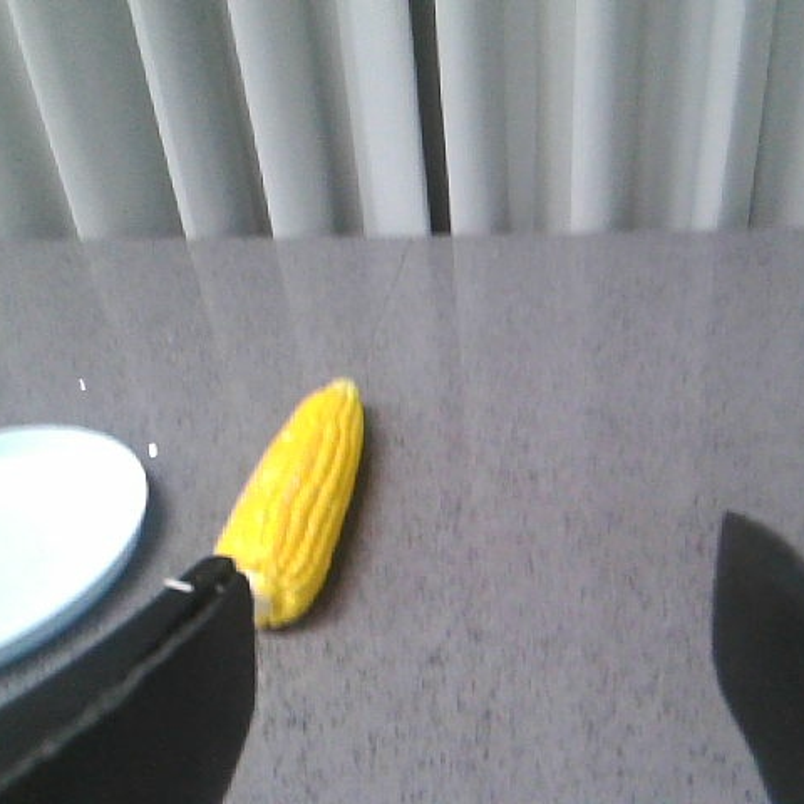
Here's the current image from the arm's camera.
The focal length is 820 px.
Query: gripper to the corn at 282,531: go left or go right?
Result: left
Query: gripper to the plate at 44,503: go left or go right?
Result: left
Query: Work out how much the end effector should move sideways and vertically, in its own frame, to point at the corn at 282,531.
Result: left by 89 millimetres, down by 121 millimetres
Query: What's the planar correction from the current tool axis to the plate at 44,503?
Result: left by 243 millimetres, down by 154 millimetres
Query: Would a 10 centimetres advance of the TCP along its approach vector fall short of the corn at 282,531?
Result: yes
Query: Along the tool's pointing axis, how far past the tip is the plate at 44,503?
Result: 309 millimetres
